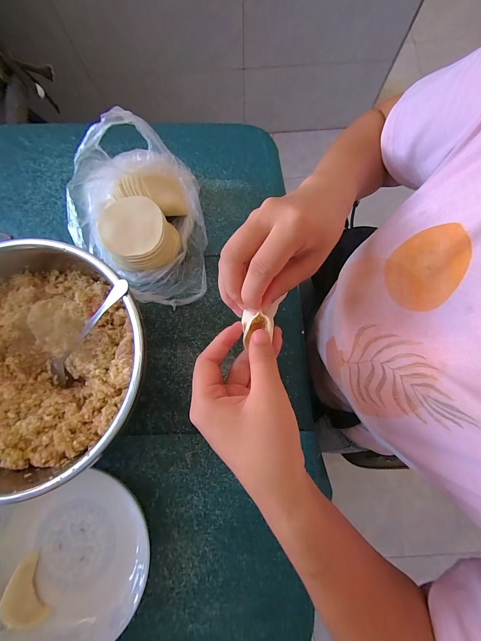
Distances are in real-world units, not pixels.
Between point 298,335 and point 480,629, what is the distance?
283mm

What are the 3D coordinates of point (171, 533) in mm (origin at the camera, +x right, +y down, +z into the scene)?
(-86, 269, 329)

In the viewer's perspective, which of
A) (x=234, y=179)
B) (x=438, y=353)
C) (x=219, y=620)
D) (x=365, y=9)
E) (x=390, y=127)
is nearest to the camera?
(x=438, y=353)

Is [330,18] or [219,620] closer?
[219,620]

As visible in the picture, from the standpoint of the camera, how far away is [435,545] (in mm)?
944

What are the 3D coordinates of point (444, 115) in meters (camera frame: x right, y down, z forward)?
(0.174, -0.174, 0.221)

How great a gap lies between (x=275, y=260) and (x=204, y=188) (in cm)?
31.0

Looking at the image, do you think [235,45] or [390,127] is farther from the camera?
[235,45]

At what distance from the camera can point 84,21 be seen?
0.86 m

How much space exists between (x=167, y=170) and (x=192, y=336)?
0.23 meters

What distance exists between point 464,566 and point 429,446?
10.9 centimetres

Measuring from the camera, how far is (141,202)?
1.133 feet

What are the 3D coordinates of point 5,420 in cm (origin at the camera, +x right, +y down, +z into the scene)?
(-26.0, 11.1, 29.5)

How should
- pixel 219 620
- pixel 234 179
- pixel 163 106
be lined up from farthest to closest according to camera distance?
pixel 163 106, pixel 234 179, pixel 219 620

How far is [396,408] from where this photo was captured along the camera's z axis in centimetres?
20.3

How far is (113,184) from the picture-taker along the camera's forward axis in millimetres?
348

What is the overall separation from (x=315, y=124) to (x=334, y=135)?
13.2cm

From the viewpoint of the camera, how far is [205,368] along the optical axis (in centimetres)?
19.0

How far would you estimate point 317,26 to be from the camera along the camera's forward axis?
934 mm

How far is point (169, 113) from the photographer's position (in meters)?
1.16

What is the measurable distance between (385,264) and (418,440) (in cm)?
14.3

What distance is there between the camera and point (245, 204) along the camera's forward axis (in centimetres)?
41.4

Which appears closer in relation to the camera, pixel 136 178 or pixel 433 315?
pixel 433 315
